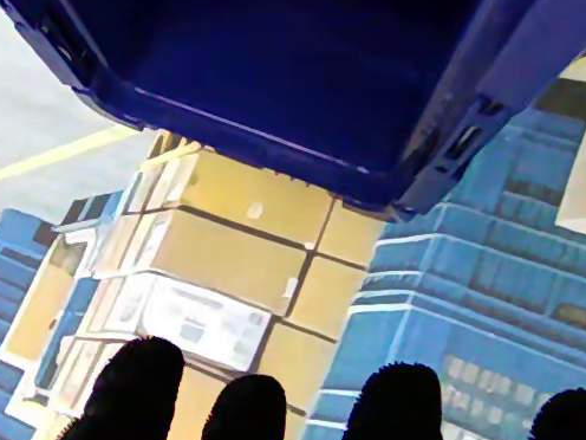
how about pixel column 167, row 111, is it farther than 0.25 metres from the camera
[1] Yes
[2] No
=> [1] Yes
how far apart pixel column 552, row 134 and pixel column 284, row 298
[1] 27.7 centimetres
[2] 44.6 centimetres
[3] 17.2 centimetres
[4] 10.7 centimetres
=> [3] 17.2 centimetres
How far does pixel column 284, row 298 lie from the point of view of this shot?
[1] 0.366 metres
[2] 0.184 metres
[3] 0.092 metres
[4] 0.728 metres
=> [1] 0.366 metres
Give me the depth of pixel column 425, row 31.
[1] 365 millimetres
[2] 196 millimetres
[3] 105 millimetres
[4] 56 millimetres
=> [1] 365 millimetres
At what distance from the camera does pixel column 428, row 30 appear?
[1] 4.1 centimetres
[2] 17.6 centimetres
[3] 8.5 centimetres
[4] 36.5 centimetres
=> [4] 36.5 centimetres
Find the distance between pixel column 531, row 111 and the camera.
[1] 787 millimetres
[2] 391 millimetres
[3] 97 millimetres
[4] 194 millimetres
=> [2] 391 millimetres
